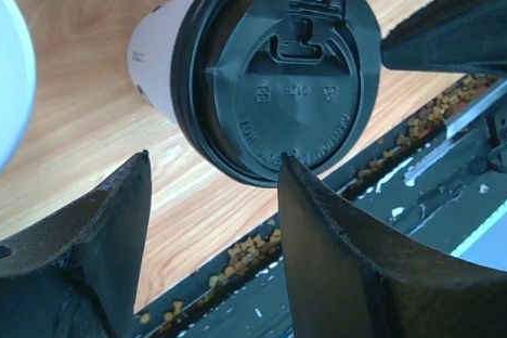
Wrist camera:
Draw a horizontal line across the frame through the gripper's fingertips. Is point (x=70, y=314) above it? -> No.
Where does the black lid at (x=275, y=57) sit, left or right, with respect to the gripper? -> Right.
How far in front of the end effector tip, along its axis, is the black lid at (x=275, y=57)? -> Approx. 3.4 centimeters.
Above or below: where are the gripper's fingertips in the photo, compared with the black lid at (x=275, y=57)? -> Below.
